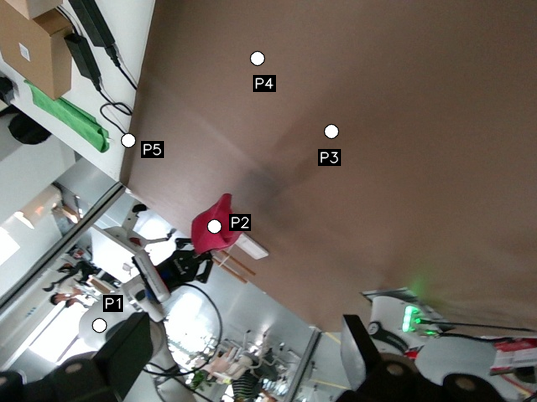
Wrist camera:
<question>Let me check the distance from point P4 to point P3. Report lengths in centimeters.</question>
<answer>It comes to 20.1 cm.</answer>
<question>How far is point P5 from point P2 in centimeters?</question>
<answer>roughly 57.2 cm</answer>
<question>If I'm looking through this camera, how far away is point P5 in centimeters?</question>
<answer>The depth is 108.8 cm.</answer>
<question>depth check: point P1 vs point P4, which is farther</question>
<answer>Point P1 is the more distant one.</answer>
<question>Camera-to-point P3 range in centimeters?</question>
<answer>I'd say 65.5 cm.</answer>
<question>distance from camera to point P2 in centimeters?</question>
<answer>Roughly 72.4 cm.</answer>
